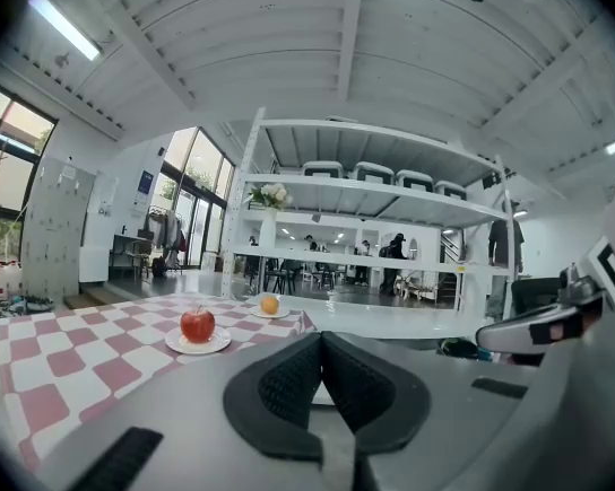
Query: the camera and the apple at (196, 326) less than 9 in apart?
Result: no
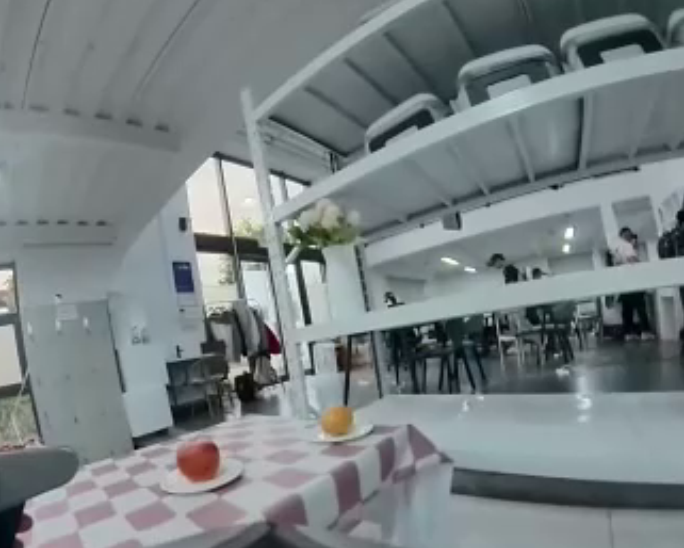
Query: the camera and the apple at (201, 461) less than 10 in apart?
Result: no
